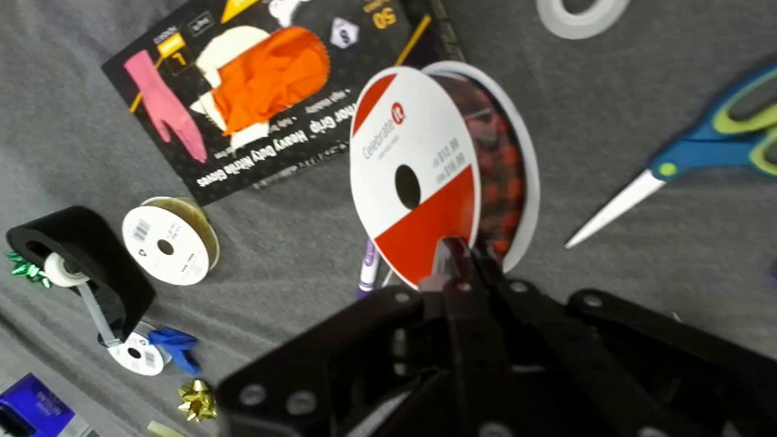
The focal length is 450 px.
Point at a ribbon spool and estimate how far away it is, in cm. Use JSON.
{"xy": [171, 240], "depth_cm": 46.9}
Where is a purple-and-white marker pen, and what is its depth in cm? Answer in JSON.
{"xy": [368, 275], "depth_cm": 43.7}
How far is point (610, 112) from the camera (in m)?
0.327
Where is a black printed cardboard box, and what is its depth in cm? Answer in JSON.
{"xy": [176, 68], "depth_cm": 32.4}
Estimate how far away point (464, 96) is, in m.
0.165
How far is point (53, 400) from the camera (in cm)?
204.4
